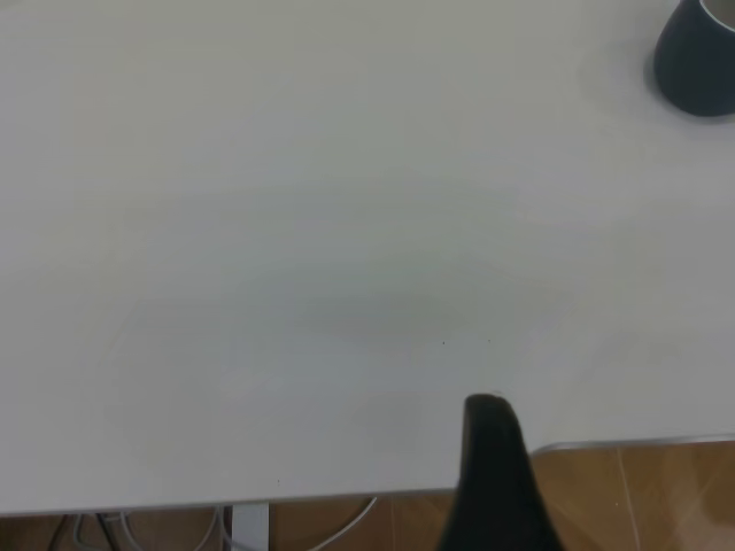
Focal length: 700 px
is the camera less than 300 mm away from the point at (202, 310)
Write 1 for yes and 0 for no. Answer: 0
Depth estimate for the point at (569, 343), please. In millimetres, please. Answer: Roughly 482 mm.
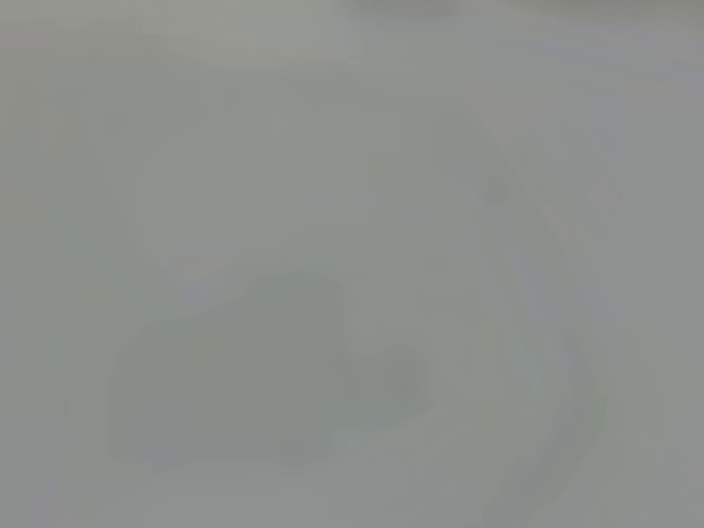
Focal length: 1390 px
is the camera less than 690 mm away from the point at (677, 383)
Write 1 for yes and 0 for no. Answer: 1
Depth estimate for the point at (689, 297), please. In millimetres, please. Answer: Roughly 338 mm.
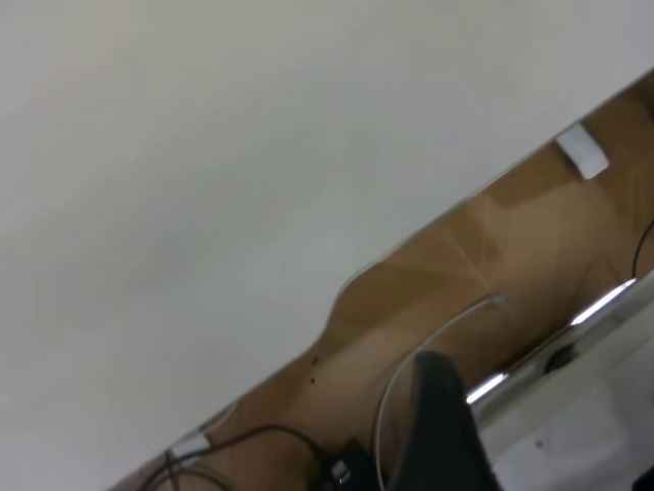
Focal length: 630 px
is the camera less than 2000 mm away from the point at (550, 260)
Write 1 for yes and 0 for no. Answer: 1
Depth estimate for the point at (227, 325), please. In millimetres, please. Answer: Roughly 434 mm.
